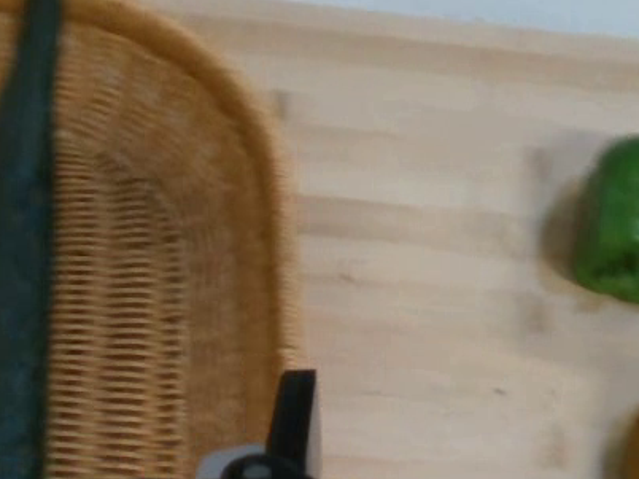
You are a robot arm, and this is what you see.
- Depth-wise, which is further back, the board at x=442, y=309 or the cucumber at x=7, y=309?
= board
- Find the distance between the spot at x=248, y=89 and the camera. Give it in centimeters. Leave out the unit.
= 45.9
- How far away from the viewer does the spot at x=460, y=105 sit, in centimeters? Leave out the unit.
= 57.4
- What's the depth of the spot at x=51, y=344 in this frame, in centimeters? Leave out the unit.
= 44.0
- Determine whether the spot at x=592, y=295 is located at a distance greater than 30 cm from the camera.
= Yep.
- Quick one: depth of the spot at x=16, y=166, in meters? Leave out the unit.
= 0.426
